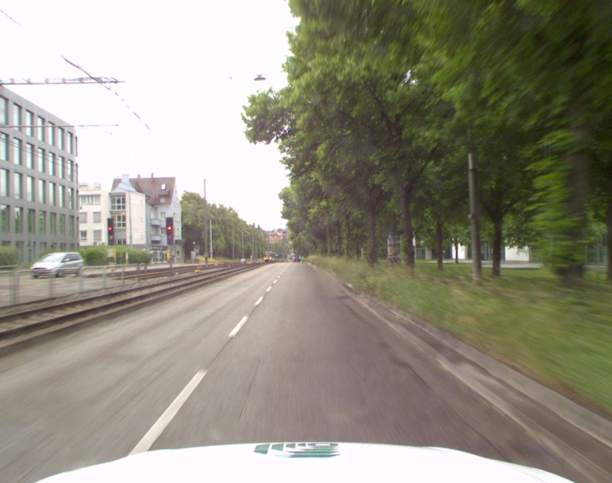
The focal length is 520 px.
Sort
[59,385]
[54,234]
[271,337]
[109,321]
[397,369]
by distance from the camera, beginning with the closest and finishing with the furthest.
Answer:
[59,385]
[397,369]
[271,337]
[109,321]
[54,234]

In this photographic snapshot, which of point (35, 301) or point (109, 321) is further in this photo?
point (35, 301)

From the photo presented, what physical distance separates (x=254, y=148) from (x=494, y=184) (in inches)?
423

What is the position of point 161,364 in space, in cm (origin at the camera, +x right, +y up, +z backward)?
(-206, -171, -720)

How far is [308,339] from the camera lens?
924 cm

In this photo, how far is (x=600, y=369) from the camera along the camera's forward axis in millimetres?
3980

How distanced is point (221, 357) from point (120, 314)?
5773 millimetres

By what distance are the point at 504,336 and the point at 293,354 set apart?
3.09 meters

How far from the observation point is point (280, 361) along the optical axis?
7.39 m

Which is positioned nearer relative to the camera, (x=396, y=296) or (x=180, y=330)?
(x=180, y=330)

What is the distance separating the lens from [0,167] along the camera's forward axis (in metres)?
49.1

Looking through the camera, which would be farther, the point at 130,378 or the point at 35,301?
the point at 35,301

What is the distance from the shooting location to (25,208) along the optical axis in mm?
53652

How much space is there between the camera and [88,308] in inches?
601

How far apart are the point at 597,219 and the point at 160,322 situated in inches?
835

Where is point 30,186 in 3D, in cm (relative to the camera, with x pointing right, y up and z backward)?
(-3013, 583, -5522)

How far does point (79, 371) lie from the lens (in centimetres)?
675

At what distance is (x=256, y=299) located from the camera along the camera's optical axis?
17437 mm

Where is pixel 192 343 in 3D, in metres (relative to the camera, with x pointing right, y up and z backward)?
(-1.98, -1.75, -8.85)

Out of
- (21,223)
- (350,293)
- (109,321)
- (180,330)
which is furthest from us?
(21,223)

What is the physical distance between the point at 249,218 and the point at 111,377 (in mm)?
56270

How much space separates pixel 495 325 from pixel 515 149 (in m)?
13.8

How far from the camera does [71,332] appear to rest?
9759mm
